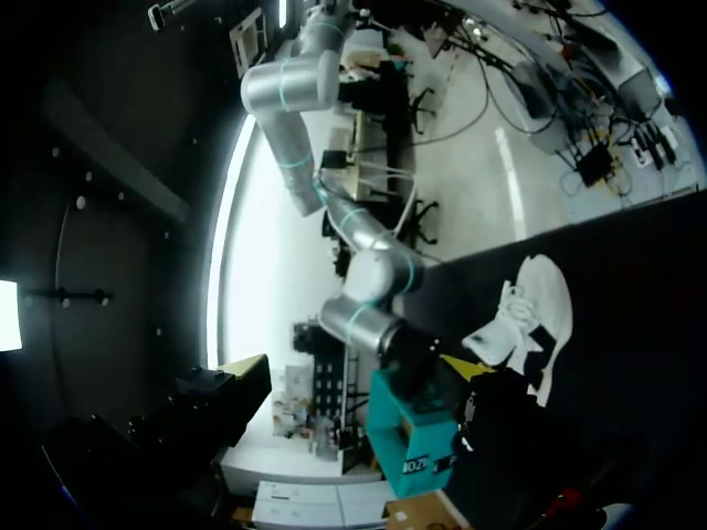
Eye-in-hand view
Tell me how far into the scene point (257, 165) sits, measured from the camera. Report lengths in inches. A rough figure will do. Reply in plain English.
In this image, the depth of point (257, 165) is roughly 126 inches.

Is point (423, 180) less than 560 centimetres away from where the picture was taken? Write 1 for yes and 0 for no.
1

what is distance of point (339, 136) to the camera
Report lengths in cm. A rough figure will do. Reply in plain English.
Measured from the camera, point (339, 136) is 343 centimetres away.

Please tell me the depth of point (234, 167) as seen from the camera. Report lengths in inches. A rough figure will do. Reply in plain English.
The estimated depth of point (234, 167) from the camera is 107 inches.

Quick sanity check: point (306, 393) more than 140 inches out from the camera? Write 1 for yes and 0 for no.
0

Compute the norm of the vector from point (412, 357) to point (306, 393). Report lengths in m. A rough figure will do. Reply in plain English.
In the real scene, point (412, 357) and point (306, 393) are separated by 2.86 metres, point to point.

